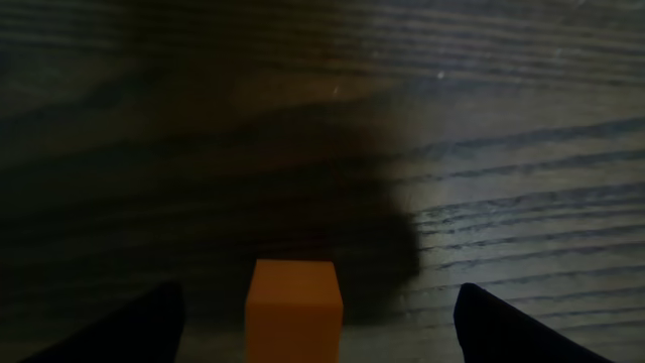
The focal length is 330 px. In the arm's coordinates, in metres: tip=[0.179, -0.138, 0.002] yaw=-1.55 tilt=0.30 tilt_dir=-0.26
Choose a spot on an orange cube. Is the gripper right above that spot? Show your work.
Orange cube: at (293, 309)
Spot straight below the gripper: (316, 302)
Gap right in the image ≈ -0.007 m
Gap up in the image ≈ 0.006 m (measured in the arm's xy plane; from this camera angle, the point appears below the landing spot)
Image right, in the arm's axes = (cos(yaw), sin(yaw)) = (cos(-1.55), sin(-1.55)) = (0.021, -1.000)
Image up, in the arm's axes = (-sin(yaw), cos(yaw)) = (1.000, 0.021)
Move = gap right × image right + gap up × image up = -0.007 × (0.021, -1.000) + 0.006 × (1.000, 0.021) = (0.006, 0.007) m
New position = tip + move = (0.179, -0.138) + (0.006, 0.007) = (0.185, -0.131) m
Distance to move = √(0.006² + 0.007²) = 0.009 m
Lined up (within 0.02 m)? 0.009 < 0.02, so yes
